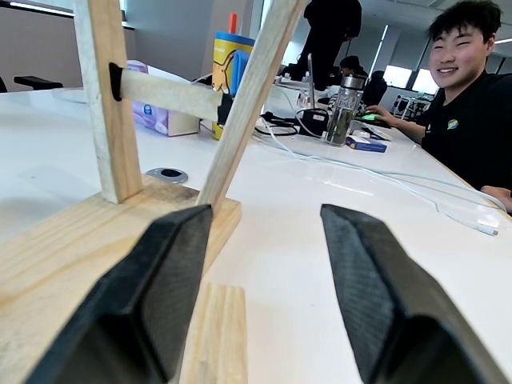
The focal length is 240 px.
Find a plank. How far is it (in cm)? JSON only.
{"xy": [283, 16], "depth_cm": 16.2}
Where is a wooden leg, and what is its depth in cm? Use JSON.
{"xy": [100, 35], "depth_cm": 19.2}
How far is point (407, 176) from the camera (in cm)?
56.2
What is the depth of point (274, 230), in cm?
27.9
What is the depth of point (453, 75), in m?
0.831
